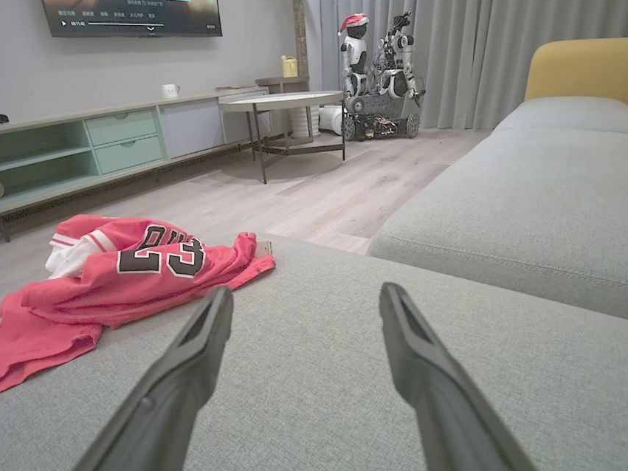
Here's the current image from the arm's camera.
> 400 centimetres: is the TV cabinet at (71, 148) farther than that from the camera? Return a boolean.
False
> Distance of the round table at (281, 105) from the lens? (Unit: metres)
2.124 metres.
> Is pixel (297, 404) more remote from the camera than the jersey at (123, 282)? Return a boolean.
False
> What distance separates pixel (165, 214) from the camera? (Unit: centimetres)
186.5 centimetres.
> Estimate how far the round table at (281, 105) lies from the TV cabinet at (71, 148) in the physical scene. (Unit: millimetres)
1186 millimetres.
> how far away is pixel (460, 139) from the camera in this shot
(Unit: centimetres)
314.4 centimetres.
